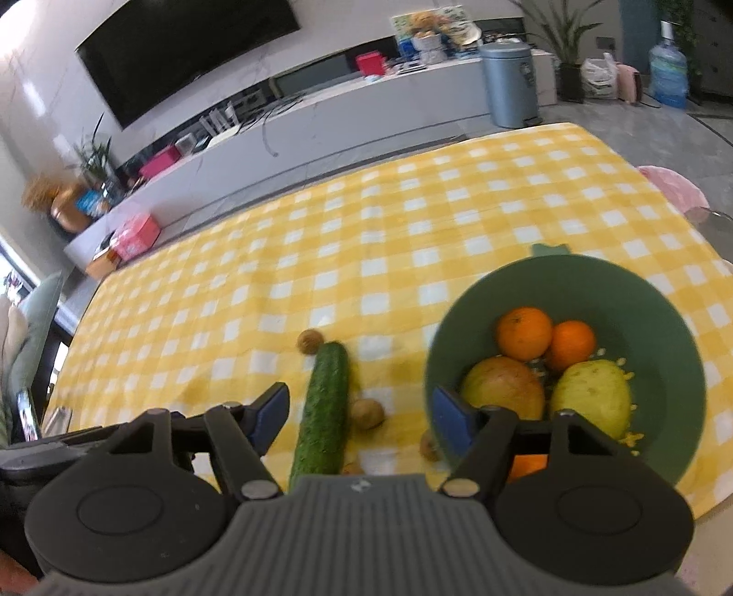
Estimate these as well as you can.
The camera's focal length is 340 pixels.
**please estimate depth for the yellow checked tablecloth at pixel column 412, row 220
Answer in inches. Roughly is fine.**
17 inches

**Tell me which of the reddish-green fruit at pixel column 503, row 385 and the surface at column 301, row 278 is more distant from the lens.**
The surface at column 301, row 278

**Estimate the camera's range to the surface at column 587, row 480. Answer in inches. Roughly is fine.**
2 inches

**Can you tell if the surface at column 625, row 289 is closer to the camera than the surface at column 617, row 411? Answer yes or no.**
No

**Of the surface at column 648, row 298 and the surface at column 277, row 273, which is a longer way from the camera?**
The surface at column 277, row 273

**camera to the surface at column 392, row 453 distance pls
Answer in inches. Roughly is fine.**
10 inches

**How far off is the surface at column 392, row 453 from the reddish-green fruit at pixel column 503, row 385 (inches)? Roughly is fine.**
4 inches

**How much distance lies between the yellow checked tablecloth at pixel column 412, row 220 and the surface at column 587, row 480, point to point (inches)? Roughly is fine.**
16 inches

